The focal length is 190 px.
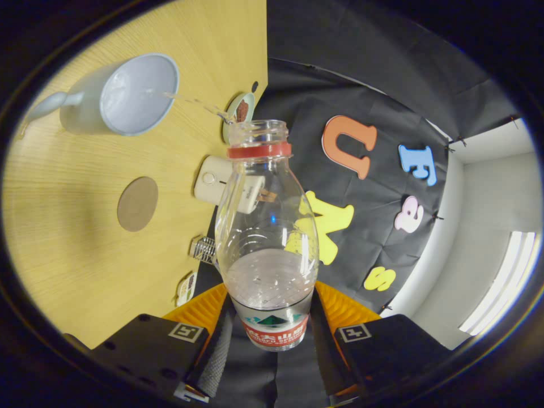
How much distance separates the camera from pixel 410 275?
3.372 feet

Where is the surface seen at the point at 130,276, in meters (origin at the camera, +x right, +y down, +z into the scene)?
(-0.263, 0.150, 0.242)

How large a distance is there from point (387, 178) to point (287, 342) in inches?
41.48

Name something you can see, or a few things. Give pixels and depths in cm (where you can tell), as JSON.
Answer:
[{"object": "small packet", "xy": [186, 288]}, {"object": "clear plastic bottle", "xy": [266, 238]}, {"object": "round brown coaster", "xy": [137, 204], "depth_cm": 24.9}, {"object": "wooden table", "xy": [73, 226]}, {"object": "pale blue cup", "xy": [136, 93]}]

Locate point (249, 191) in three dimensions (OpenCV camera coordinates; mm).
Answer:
(-10, -7, 87)

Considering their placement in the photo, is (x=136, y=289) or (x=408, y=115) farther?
(x=408, y=115)

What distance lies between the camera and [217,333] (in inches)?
2.75

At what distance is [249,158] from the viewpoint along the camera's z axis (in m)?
0.085

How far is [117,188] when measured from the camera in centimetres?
19.5

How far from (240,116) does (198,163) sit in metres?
0.262

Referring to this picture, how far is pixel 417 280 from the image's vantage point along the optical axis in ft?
3.467

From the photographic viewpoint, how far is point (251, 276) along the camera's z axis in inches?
3.55

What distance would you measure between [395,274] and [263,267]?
4.364 feet

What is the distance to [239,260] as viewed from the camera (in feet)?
0.297

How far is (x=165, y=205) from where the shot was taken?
1.115ft

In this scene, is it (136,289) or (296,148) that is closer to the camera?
(136,289)

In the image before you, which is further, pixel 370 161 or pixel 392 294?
pixel 392 294

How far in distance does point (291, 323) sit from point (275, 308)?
0.026 metres
